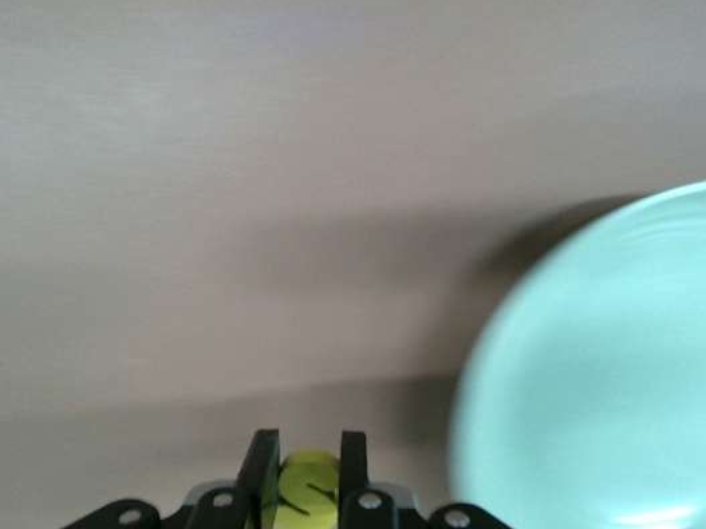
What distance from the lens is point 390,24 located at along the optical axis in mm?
195

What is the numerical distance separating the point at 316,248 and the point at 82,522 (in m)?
0.13

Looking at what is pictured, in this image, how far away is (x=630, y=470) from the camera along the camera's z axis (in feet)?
0.75

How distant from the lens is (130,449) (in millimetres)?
219

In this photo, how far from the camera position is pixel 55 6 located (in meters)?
0.19

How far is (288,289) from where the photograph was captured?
21.1 cm

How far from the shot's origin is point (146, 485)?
0.22 meters

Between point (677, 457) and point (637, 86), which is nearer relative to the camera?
point (637, 86)

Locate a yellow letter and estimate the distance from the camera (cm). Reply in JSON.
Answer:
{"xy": [306, 494], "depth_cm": 15.2}

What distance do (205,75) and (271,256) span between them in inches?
2.85

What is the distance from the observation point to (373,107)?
7.86 inches

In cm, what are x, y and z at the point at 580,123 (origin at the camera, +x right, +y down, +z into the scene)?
(8.9, -5.5, 20.5)

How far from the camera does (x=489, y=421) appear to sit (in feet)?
0.70

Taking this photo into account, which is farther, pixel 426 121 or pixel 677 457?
pixel 677 457

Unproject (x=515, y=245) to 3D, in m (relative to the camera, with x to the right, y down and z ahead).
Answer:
(0.066, -0.008, 0.212)

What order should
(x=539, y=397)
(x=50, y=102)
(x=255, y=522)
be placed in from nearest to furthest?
1. (x=255, y=522)
2. (x=50, y=102)
3. (x=539, y=397)

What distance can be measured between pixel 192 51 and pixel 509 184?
0.13m

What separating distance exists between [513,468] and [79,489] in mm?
189
